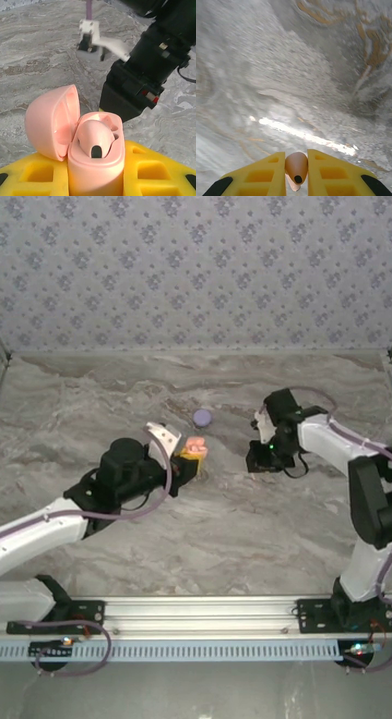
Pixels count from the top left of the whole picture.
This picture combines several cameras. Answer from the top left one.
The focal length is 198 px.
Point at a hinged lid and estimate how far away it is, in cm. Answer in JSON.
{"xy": [53, 122], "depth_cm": 6.3}
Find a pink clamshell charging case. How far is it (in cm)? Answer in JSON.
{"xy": [98, 180], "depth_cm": 6.2}
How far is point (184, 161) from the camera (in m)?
0.322
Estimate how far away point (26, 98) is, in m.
0.350
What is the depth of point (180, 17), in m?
0.204
